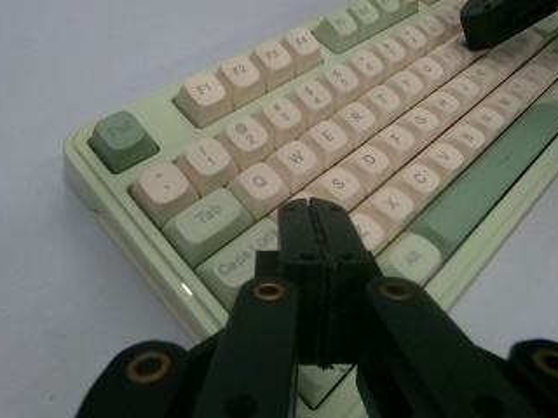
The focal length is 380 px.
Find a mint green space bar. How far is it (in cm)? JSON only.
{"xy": [433, 235], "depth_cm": 13.7}
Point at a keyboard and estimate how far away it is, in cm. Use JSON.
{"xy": [393, 124], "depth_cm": 16.7}
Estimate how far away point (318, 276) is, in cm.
7.6
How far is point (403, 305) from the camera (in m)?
0.07
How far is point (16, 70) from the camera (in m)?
0.20
